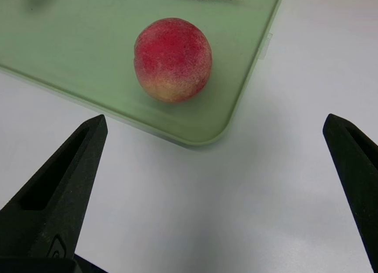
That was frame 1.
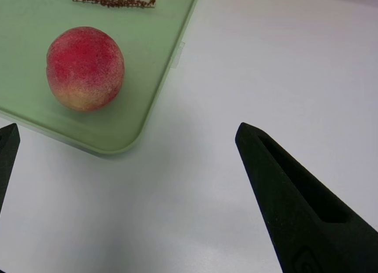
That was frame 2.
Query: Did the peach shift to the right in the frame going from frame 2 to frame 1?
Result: yes
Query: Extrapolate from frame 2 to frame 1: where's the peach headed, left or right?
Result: right
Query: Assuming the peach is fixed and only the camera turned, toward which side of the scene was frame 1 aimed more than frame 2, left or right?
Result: left
